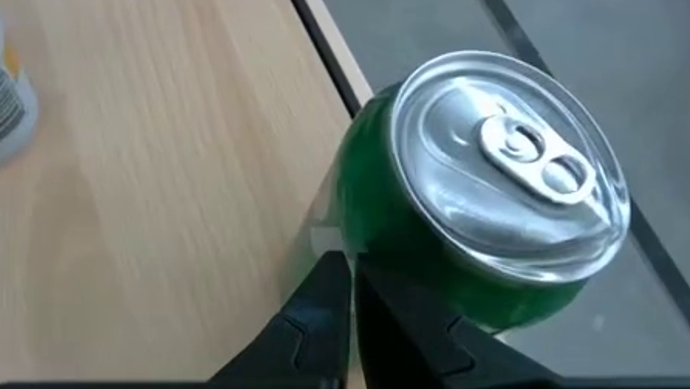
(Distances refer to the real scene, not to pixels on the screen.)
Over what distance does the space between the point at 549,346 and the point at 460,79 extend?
119.9 centimetres

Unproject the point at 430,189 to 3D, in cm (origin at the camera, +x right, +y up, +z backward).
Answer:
(1.7, 0.1, -10.1)

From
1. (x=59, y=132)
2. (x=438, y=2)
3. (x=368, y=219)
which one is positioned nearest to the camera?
(x=368, y=219)

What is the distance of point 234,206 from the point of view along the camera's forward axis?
216mm

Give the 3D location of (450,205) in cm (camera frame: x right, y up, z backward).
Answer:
(2.1, -0.2, -10.1)

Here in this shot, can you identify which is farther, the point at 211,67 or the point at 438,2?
the point at 438,2

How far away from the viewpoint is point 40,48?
224mm

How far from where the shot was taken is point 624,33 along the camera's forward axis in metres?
1.690

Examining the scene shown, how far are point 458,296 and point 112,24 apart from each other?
0.219 m

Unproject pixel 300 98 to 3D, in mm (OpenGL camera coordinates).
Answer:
(-22, 48, -248)

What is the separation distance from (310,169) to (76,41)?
12.8 cm

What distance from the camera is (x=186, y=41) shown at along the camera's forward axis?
246mm

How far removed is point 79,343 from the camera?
17.9cm

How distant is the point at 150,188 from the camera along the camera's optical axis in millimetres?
210

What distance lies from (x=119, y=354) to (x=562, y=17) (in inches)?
70.08

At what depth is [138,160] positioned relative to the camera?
0.214m

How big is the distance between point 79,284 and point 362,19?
137.4 cm

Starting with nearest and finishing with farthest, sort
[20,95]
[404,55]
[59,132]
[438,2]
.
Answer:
[20,95] → [59,132] → [404,55] → [438,2]

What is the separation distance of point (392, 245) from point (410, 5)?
1532mm

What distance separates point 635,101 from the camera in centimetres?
156.7

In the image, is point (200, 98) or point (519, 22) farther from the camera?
point (519, 22)

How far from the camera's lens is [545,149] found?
0.372 feet

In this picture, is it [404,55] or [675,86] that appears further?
[675,86]
